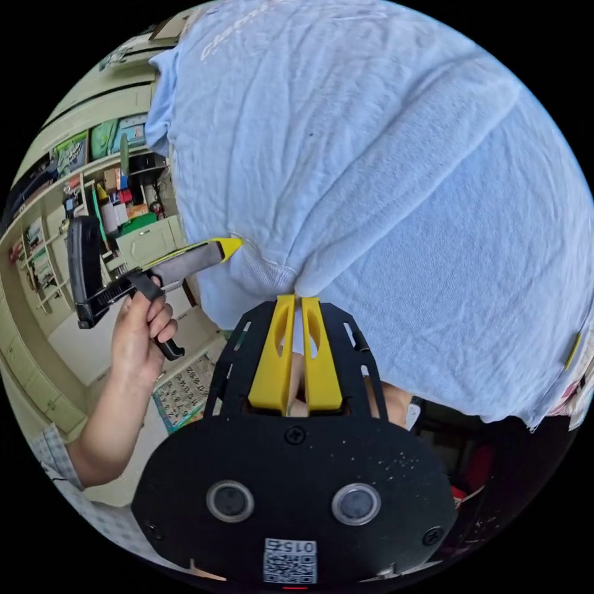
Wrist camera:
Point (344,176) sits five inches from the camera.
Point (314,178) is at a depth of five inches.
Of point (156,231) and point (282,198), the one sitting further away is point (156,231).
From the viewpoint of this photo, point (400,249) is six inches away.
